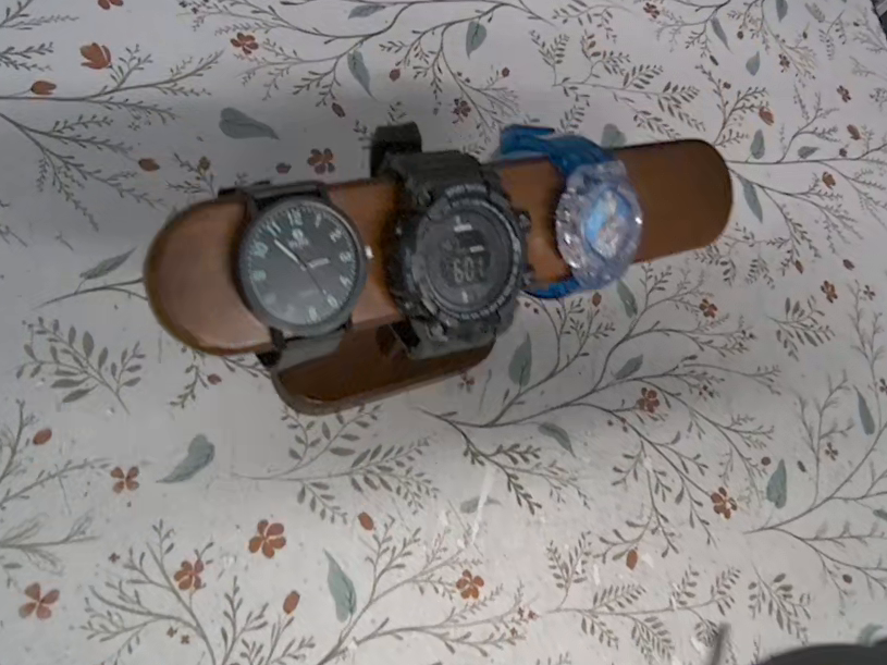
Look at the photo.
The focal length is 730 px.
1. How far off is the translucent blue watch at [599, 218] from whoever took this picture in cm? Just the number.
26.8
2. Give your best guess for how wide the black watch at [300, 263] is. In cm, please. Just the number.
4.0
